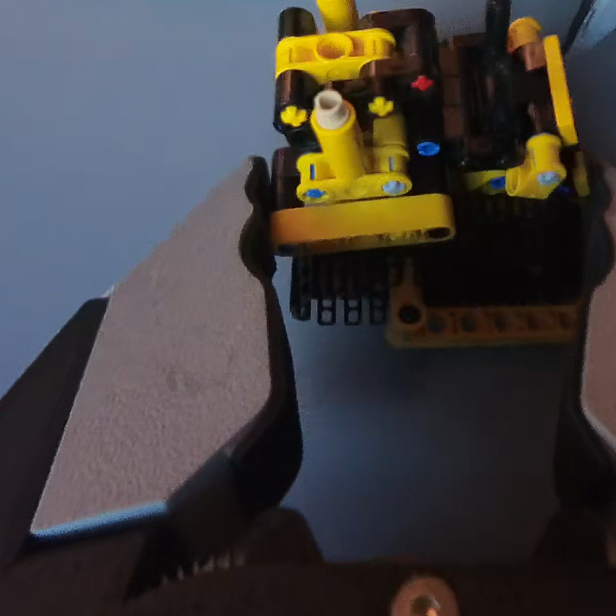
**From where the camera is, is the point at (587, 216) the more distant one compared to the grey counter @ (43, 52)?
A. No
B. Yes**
A

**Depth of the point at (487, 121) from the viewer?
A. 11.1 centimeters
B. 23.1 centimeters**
A

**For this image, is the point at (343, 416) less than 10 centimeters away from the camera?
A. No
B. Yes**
A

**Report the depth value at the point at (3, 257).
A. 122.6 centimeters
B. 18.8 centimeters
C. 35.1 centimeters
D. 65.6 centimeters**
B

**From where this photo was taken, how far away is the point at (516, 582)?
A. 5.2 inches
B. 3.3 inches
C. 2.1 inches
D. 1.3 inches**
C

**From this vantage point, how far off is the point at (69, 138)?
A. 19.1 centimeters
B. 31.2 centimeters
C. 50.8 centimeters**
A

